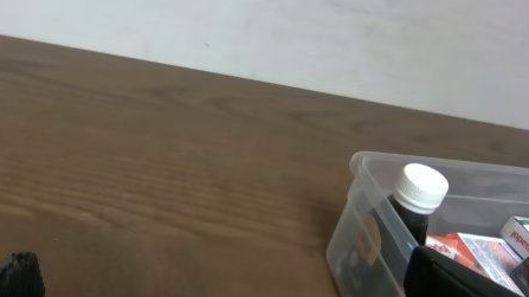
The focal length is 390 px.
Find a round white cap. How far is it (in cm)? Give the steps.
Location: (420, 189)
Opposite edges: (410, 210), (430, 168)
Apparent size = sqrt((430 - 410)**2 + (210 - 168)**2) = 47 px
Actual size ~ 3.2 cm
Distance = focal length * actual size / apparent size = 390 * 3.2 / 47 = 26.6 cm
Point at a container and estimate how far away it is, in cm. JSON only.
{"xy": [497, 192], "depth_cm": 34.1}
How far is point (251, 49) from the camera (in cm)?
60.0
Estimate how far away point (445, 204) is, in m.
0.34
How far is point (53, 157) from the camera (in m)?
0.37
